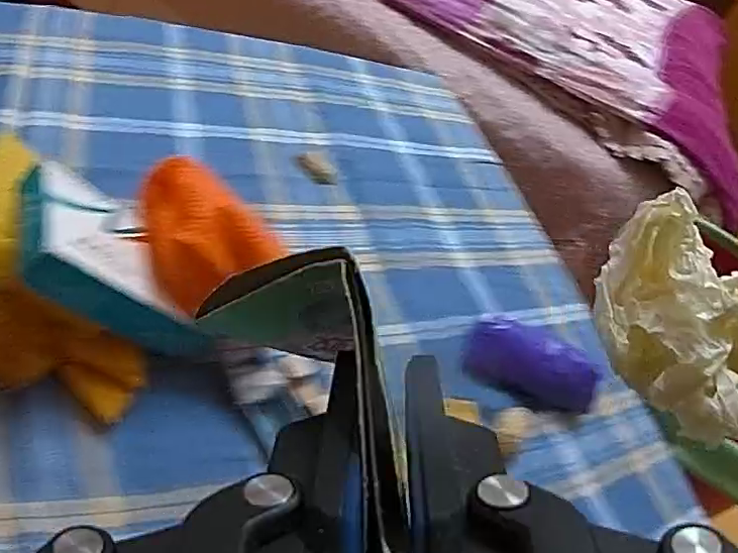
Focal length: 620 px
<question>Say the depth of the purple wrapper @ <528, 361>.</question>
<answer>Roughly 30.2 cm</answer>
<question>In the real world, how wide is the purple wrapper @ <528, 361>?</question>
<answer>Roughly 3.5 cm</answer>
